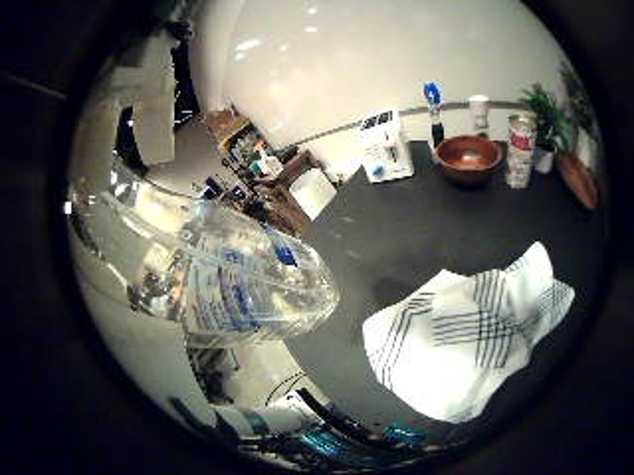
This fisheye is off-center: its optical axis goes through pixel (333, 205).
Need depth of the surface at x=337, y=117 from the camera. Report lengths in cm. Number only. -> 87.4
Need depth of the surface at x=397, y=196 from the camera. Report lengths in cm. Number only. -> 44.3
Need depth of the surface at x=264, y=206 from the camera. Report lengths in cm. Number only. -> 293.0
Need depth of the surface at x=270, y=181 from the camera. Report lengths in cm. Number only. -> 116.4
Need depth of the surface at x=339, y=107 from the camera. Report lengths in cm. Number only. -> 81.0
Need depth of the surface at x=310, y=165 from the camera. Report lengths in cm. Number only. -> 128.0
